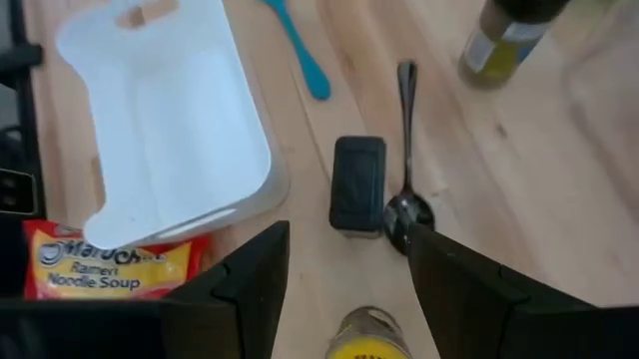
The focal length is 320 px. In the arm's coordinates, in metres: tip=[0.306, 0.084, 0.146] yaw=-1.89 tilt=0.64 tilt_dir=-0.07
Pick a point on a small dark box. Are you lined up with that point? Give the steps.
Small dark box: at (355, 217)
Going straight down, the gripper lands at: (367, 252)
Gap right in the image ≈ -0.003 m
Gap up in the image ≈ 0.017 m
Image right, in the arm's axes = (cos(yaw), sin(yaw)) = (cos(-1.89), sin(-1.89)) = (-0.314, -0.949)
Image up, in the arm's axes = (-sin(yaw), cos(yaw)) = (0.949, -0.314)
Move = gap right × image right + gap up × image up = -0.003 × (-0.314, -0.949) + 0.017 × (0.949, -0.314) = (0.017, -0.002) m
New position = tip + move = (0.306, 0.084) + (0.017, -0.002) = (0.323, 0.082) m
Distance to move = √(0.017² + (-0.002)²) = 0.017 m
Lined up (within 0.02 m)? 0.017 < 0.02, so yes
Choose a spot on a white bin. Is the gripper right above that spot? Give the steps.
White bin: at (194, 173)
Going straight down, the gripper lands at: (367, 252)
Gap right in the image ≈ -0.157 m
Gap up in the image ≈ 0.071 m
Image right, in the arm's axes = (cos(yaw), sin(yaw)) = (cos(-1.89), sin(-1.89)) = (-0.314, -0.949)
Image up, in the arm's axes = (-sin(yaw), cos(yaw)) = (0.949, -0.314)
Move = gap right × image right + gap up × image up = -0.157 × (-0.314, -0.949) + 0.071 × (0.949, -0.314) = (0.117, 0.127) m
New position = tip + move = (0.306, 0.084) + (0.117, 0.127) = (0.423, 0.211) m
Distance to move = √(0.117² + 0.127²) = 0.173 m
Lined up (within 0.02 m)? 0.173 ≥ 0.02, so no
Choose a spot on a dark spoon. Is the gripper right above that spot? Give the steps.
Dark spoon: at (406, 209)
Going straight down, the gripper lands at: (367, 252)
Gap right in the image ≈ 0.032 m
Gap up in the image ≈ 0.032 m
Image right, in the arm's axes = (cos(yaw), sin(yaw)) = (cos(-1.89), sin(-1.89)) = (-0.314, -0.949)
Image up, in the arm's axes = (-sin(yaw), cos(yaw)) = (0.949, -0.314)
Move = gap right × image right + gap up × image up = 0.032 × (-0.314, -0.949) + 0.032 × (0.949, -0.314) = (0.020, -0.040) m
New position = tip + move = (0.306, 0.084) + (0.020, -0.040) = (0.326, 0.044) m
Distance to move = √(0.020² + (-0.040)²) = 0.045 m
Lined up (within 0.02 m)? 0.045 ≥ 0.02, so no
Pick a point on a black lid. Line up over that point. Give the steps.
Black lid: at (531, 15)
Going straight down, the gripper lands at: (367, 252)
Gap right in the image ≈ 0.104 m
Gap up in the image ≈ 0.132 m
Image right, in the arm's axes = (cos(yaw), sin(yaw)) = (cos(-1.89), sin(-1.89)) = (-0.314, -0.949)
Image up, in the arm's axes = (-sin(yaw), cos(yaw)) = (0.949, -0.314)
Move = gap right × image right + gap up × image up = 0.104 × (-0.314, -0.949) + 0.132 × (0.949, -0.314) = (0.093, -0.140) m
New position = tip + move = (0.306, 0.084) + (0.093, -0.140) = (0.399, -0.056) m
Distance to move = √(0.093² + (-0.140)²) = 0.168 m
Lined up before moving (within 0.02 m)? 0.168 ≥ 0.02, so no
